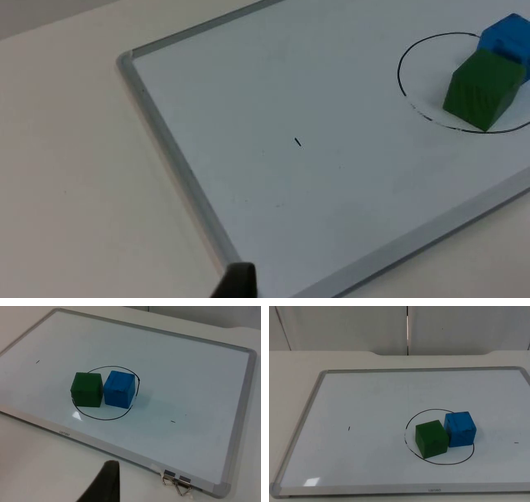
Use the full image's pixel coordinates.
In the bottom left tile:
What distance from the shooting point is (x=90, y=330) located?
2.240ft

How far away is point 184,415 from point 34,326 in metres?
0.503

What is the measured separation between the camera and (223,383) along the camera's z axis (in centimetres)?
53.4

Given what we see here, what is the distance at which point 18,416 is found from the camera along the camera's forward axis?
0.498m

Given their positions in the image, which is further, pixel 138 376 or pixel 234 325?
pixel 234 325

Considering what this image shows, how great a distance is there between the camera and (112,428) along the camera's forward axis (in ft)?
1.540

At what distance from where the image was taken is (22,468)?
0.427 metres

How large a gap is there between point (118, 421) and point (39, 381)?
216 millimetres

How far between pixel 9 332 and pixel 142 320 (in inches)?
14.72

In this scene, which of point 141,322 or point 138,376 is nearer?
point 138,376

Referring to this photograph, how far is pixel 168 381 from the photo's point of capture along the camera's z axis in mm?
544

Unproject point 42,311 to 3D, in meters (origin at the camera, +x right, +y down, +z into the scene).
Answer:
(-0.267, -0.303, 0.768)

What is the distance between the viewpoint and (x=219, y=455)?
1.394 feet

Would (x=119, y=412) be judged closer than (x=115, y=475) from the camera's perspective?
No

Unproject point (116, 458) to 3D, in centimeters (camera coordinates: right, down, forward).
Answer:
(-2.3, 8.3, 43.2)

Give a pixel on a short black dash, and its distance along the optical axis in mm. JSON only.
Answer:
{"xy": [172, 421], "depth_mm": 474}

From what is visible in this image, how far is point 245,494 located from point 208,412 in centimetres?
16.2

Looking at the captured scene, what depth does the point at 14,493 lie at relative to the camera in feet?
1.307
